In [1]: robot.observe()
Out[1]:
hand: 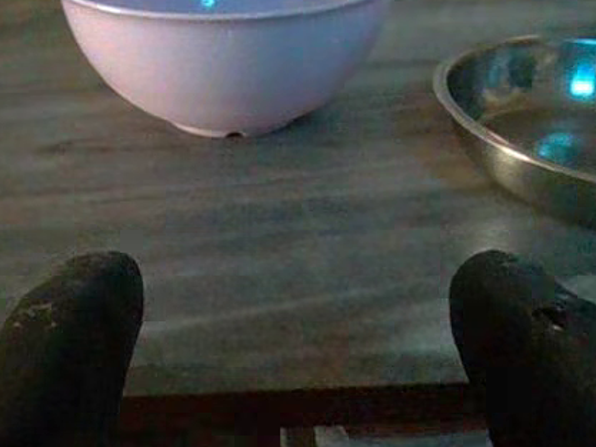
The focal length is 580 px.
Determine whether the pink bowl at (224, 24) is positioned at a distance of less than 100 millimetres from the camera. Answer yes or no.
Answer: No.
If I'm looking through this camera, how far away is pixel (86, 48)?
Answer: I'd say 230 millimetres.
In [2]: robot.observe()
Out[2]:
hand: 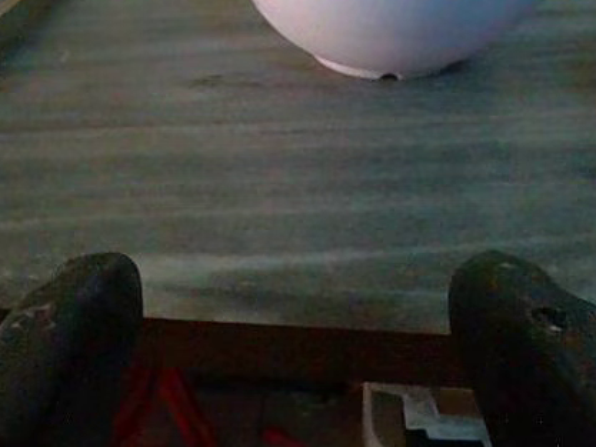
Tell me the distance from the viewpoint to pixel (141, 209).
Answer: It's 185 millimetres away.
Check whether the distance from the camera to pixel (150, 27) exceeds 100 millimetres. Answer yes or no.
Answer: Yes.
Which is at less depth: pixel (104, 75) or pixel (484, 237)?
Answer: pixel (484, 237)
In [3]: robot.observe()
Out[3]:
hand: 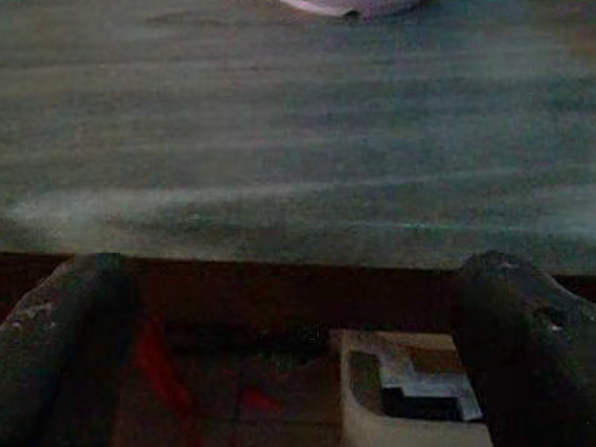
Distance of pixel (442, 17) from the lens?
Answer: Roughly 243 millimetres.
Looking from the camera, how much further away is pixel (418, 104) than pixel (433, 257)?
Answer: Roughly 43 millimetres.
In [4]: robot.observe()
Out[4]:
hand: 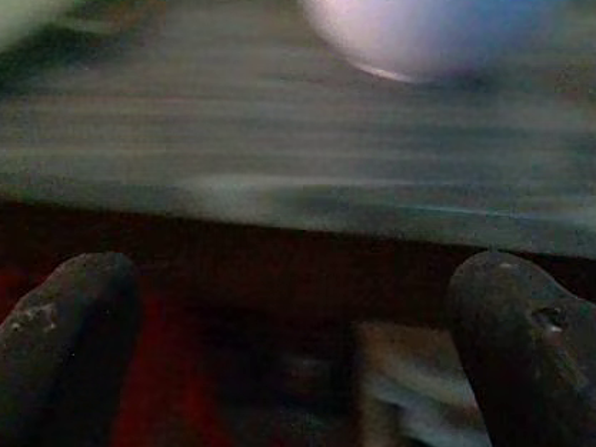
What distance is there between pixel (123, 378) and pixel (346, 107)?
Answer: Close to 197 millimetres.
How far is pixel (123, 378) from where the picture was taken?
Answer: Close to 86 millimetres.
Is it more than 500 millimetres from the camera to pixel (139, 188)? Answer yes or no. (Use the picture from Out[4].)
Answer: No.
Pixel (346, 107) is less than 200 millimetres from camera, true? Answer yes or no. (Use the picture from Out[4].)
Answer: No.
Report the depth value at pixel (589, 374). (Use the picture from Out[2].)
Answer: I'd say 66 millimetres.
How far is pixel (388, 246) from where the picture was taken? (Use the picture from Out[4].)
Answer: Depth: 226 millimetres.
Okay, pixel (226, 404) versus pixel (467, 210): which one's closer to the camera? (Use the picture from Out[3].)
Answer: pixel (467, 210)
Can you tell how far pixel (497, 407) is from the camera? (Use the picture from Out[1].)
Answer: Pixel (497, 407) sits about 82 millimetres away.
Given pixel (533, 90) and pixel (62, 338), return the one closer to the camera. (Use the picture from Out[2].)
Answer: It's pixel (62, 338).
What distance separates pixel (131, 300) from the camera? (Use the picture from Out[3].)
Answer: It's about 95 millimetres away.
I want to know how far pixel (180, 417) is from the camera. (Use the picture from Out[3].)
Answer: I'd estimate 805 millimetres.
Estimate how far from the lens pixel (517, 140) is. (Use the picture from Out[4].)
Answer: Maybe 248 millimetres.
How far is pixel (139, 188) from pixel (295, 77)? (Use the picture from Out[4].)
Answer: ~104 millimetres
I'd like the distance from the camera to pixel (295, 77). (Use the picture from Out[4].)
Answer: The camera is 283 millimetres from pixel (295, 77).
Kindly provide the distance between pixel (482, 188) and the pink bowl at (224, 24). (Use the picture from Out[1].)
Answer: Roughly 117 millimetres in a straight line.
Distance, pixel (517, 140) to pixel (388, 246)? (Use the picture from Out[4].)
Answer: Close to 75 millimetres.
